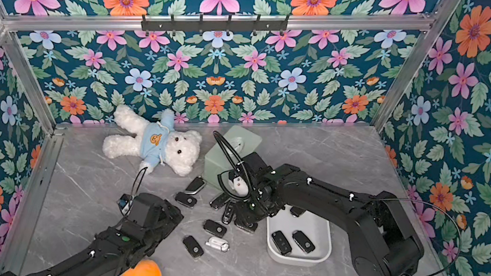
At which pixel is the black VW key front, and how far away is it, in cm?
(194, 250), 91.9 cm
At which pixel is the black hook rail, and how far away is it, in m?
(230, 25), 0.934 m
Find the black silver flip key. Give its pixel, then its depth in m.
(198, 184), 1.047 m
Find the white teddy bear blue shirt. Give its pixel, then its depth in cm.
(159, 143), 106.7 cm
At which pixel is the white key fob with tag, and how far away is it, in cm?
(223, 245), 93.1 cm
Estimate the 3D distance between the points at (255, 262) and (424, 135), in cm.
63.8
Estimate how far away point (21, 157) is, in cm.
110.2
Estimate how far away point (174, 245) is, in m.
0.946
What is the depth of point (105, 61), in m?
1.066
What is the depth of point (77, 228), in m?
0.978
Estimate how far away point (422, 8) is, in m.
0.937
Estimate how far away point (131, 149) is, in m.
1.091
